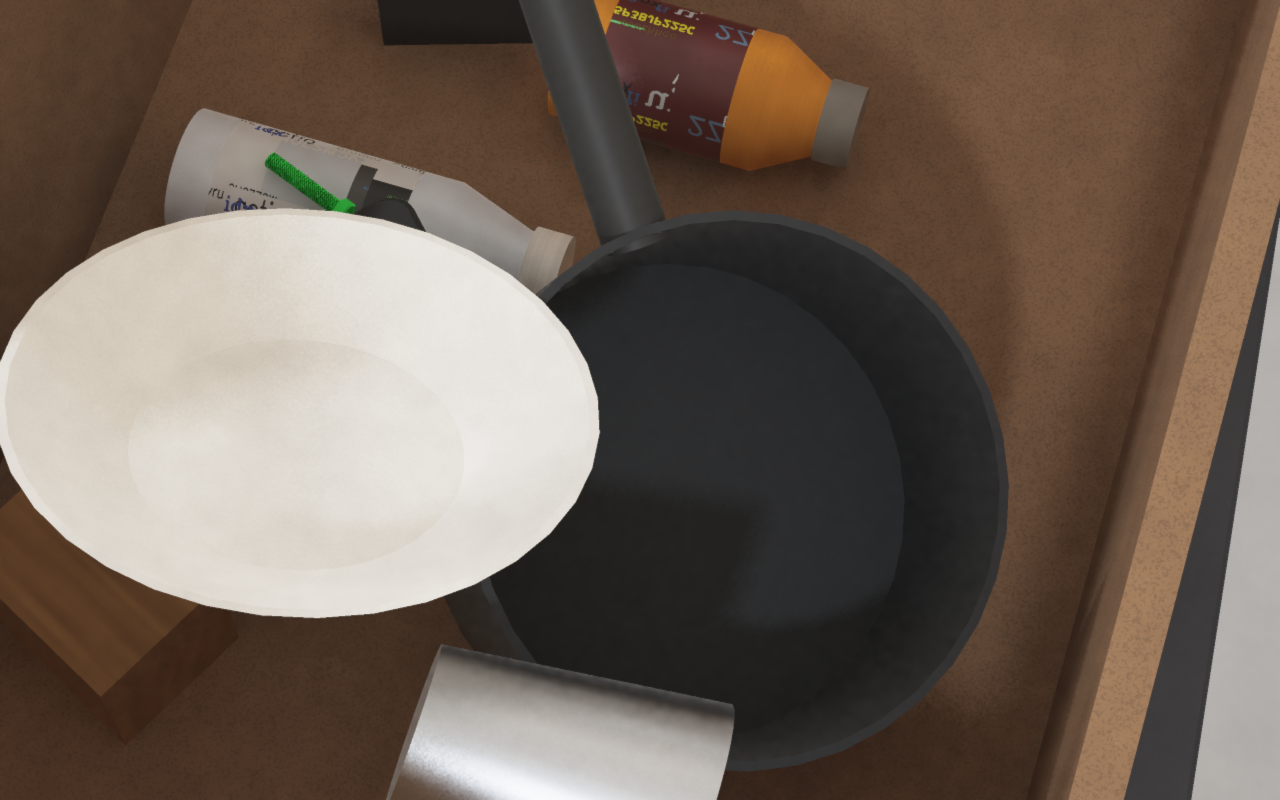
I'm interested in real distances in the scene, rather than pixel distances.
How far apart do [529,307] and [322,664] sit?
192 millimetres

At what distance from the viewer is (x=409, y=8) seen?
114.3cm

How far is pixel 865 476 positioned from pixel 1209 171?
15.4 cm

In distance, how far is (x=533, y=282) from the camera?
1096 mm

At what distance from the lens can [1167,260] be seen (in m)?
1.139

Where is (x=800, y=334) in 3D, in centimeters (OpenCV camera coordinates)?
(5.4, -2.2, 106.2)

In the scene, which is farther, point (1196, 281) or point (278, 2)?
point (278, 2)

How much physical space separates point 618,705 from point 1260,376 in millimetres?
1089

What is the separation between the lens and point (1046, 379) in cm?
112.1

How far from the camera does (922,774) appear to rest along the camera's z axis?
1.067 meters

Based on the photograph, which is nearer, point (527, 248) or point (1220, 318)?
point (1220, 318)

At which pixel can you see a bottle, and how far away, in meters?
(727,88), 1.110 meters

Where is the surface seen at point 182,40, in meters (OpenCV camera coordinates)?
(-0.169, -0.133, 1.169)

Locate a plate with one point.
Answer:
(297, 413)

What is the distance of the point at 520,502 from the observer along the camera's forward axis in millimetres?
897

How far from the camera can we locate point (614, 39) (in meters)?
1.115

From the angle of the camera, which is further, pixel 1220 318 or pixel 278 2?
pixel 278 2

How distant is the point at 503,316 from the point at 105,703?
0.639 ft

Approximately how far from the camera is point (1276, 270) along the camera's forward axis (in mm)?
1938
